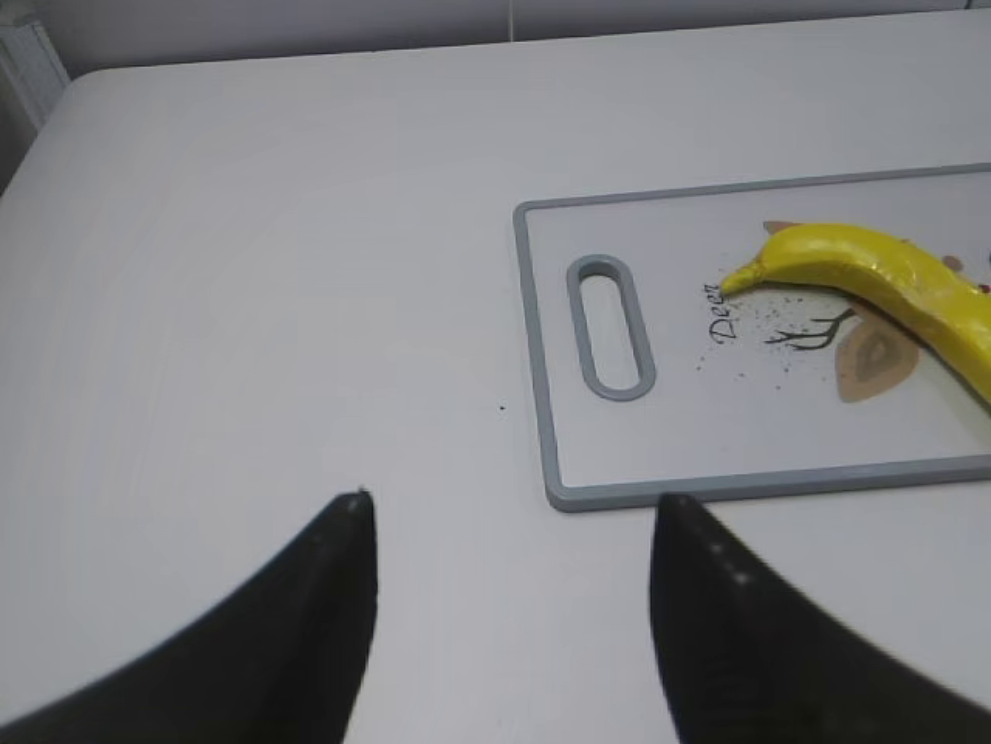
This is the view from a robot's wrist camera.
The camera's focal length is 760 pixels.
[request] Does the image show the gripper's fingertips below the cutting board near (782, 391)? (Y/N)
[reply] Y
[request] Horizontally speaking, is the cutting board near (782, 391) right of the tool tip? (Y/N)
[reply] Y
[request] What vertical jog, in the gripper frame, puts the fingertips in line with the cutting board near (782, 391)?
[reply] down by 3.6 in
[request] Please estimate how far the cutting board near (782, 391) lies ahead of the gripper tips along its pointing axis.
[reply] about 10.7 in
